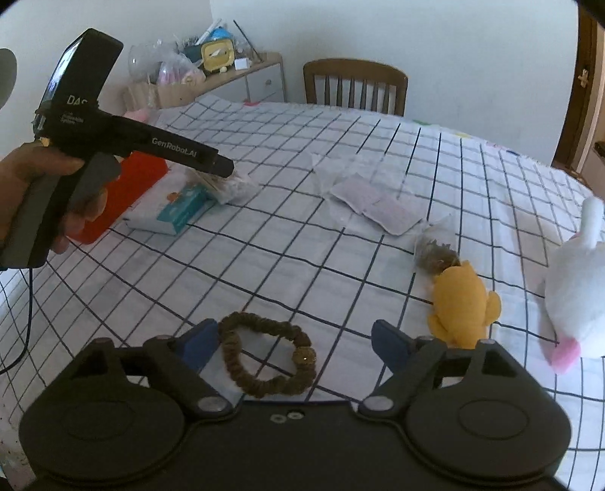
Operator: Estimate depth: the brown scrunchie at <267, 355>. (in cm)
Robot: 18.9 centimeters
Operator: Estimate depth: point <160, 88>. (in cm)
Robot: 67.9 centimeters
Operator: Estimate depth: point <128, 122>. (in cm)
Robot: 14.8 centimeters
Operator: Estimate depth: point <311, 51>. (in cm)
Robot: 97.6 centimeters
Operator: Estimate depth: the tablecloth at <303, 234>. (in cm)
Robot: 27.0 centimeters
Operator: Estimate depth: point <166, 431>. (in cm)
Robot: 4.4 centimeters
